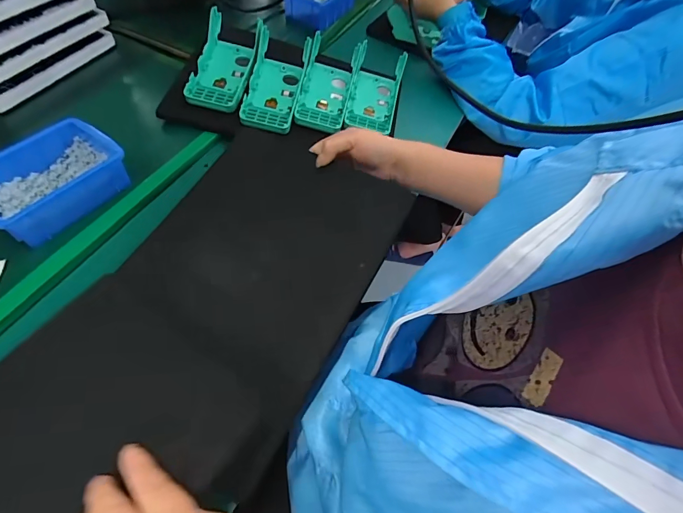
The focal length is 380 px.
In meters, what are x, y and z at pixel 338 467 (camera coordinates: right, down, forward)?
(-0.003, 0.194, 0.346)

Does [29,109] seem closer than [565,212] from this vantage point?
No

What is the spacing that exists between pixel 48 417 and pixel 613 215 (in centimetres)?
40.0

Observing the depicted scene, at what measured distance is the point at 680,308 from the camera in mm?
163

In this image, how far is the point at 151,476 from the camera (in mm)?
242

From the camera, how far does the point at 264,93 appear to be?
1.866 feet

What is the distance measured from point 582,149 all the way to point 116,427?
1.360ft

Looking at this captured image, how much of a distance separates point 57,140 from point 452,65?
60.5 cm

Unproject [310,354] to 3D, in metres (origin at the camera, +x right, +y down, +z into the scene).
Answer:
(-0.029, 0.091, 0.354)

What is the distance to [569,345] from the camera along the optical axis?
0.671 feet

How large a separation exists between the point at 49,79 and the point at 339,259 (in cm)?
53.7

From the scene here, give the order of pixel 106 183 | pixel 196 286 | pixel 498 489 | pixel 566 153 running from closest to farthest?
pixel 498 489 < pixel 566 153 < pixel 196 286 < pixel 106 183

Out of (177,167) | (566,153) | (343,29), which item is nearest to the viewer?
(566,153)

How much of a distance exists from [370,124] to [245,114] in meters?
0.190

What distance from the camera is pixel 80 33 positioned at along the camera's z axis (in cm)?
57.8

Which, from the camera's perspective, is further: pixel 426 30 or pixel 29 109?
pixel 426 30

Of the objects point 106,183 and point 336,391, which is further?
point 106,183

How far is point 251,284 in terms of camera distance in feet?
1.238

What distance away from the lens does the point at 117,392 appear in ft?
1.029

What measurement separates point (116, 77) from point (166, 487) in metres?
0.645

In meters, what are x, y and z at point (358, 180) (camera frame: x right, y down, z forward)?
(0.020, -0.092, 0.452)

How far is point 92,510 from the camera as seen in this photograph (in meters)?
0.232

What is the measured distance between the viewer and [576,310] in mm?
206
